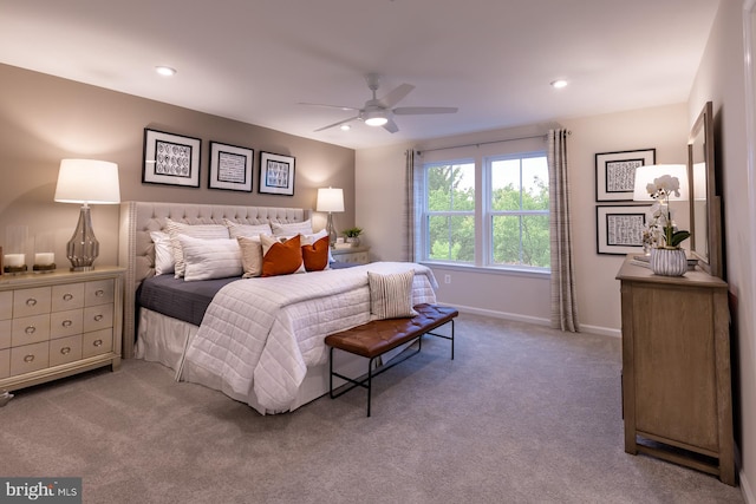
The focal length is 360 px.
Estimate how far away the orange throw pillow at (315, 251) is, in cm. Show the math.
Opposite edges: (320, 238), (320, 271)
Physical span ≈ 32.4 cm
Apparent span = 271 - 238 = 33 px
Distance = focal length * physical span / apparent span = 360 * 32.4 / 33 = 353.5 cm
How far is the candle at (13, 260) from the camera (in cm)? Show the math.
Opposite edges: (3, 260), (25, 260)
Physical span ≈ 16.5 cm
Apparent span = 25 - 3 = 22 px
Distance = focal length * physical span / apparent span = 360 * 16.5 / 22 = 270.0 cm
